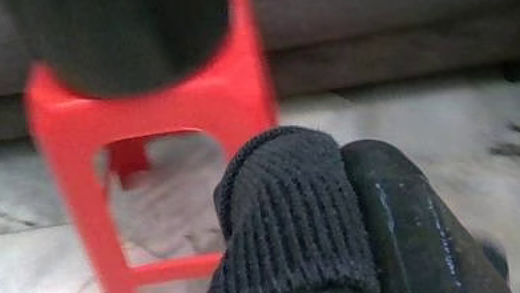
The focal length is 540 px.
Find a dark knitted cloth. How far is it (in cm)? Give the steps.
Position in the image: (289, 213)
Edges: (217, 270), (376, 290)
Size in the image = sqrt((376 - 217)**2 + (290 - 270)**2) = 160 px
Real size ~ 1.9 cm
Distance from the camera = focal length * real size / size in the image = 540 * 1.9 / 160 = 6.4 cm
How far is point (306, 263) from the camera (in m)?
0.06
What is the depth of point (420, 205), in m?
0.07
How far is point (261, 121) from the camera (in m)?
0.62
